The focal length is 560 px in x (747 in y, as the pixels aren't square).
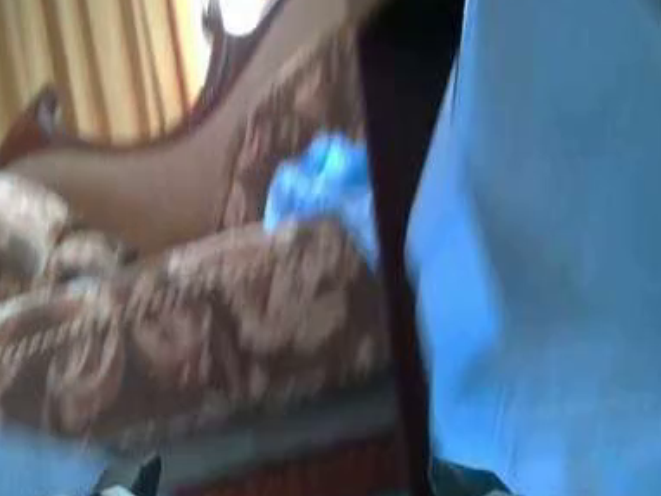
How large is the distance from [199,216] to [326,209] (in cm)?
83.4

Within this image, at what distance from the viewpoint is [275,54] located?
1926 mm

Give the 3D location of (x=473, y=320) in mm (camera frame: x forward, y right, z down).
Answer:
(319, 77, 30)

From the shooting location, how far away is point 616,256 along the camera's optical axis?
0.953 feet

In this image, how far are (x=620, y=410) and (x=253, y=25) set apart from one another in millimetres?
1833

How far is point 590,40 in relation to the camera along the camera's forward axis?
0.276 meters

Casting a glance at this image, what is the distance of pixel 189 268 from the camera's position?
95.8 cm

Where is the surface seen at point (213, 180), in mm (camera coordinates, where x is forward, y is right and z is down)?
(1807, -383, -164)

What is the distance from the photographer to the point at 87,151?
1.788 meters

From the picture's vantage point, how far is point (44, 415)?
0.881 m

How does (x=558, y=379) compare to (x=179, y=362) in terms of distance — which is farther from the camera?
(x=179, y=362)

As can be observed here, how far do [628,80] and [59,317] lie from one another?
89.1 cm

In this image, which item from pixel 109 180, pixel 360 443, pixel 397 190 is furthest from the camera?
pixel 109 180

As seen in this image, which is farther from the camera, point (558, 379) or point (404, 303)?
point (404, 303)

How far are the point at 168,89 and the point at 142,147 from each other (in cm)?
71.7

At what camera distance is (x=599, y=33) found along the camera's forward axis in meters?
0.275

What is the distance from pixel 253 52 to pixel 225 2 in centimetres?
67.0

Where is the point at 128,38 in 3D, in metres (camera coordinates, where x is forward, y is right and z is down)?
(2.459, -0.905, -0.703)

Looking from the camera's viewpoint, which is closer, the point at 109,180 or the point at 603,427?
the point at 603,427

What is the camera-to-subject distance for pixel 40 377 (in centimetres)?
88.4

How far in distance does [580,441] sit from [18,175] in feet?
6.042

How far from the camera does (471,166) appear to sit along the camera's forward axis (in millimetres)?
299

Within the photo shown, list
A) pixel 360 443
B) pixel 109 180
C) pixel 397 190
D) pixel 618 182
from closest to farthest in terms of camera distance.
pixel 618 182
pixel 397 190
pixel 360 443
pixel 109 180
